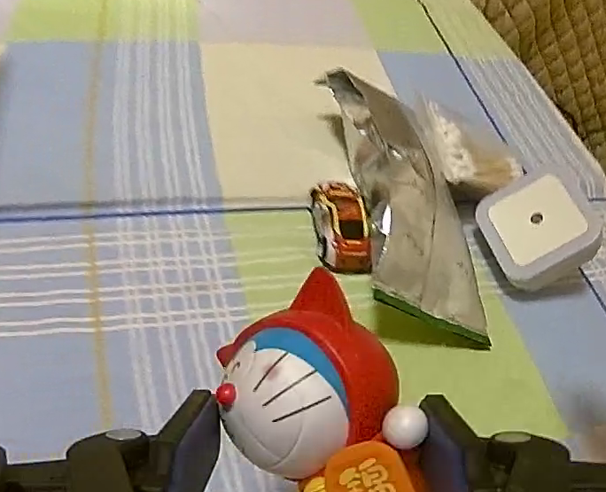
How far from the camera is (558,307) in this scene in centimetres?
38.1

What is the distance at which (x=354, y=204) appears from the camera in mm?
374

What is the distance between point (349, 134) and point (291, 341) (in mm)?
281

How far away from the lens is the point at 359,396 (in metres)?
0.14

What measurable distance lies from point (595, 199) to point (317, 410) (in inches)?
15.73

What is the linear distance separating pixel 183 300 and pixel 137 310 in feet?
0.08

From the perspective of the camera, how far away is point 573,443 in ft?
1.03

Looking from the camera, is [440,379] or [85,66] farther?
[85,66]

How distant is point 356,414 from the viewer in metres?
0.14

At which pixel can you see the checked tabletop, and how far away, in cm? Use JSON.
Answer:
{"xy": [128, 147], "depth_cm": 39.2}

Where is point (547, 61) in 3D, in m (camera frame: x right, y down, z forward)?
(0.337, -0.257, 0.853)

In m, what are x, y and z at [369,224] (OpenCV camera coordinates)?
(0.036, -0.012, 0.356)

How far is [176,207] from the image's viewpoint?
368mm

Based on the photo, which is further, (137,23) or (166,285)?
(137,23)

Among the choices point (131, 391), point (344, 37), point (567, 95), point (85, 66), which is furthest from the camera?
point (567, 95)

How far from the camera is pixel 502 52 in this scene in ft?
1.93

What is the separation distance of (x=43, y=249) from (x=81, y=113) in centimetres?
11.4

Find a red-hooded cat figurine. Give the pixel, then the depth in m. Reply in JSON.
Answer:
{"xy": [307, 394], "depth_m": 0.141}

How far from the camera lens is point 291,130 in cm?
43.7
